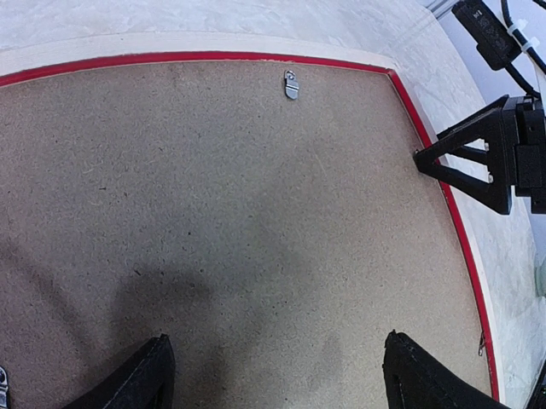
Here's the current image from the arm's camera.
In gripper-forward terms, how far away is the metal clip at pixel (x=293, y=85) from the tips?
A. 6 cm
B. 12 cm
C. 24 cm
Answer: B
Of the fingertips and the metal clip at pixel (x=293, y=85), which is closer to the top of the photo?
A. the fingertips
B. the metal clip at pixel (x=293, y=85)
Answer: B
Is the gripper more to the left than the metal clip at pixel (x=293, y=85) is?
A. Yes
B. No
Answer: A
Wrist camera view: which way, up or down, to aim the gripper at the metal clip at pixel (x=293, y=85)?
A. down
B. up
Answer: B
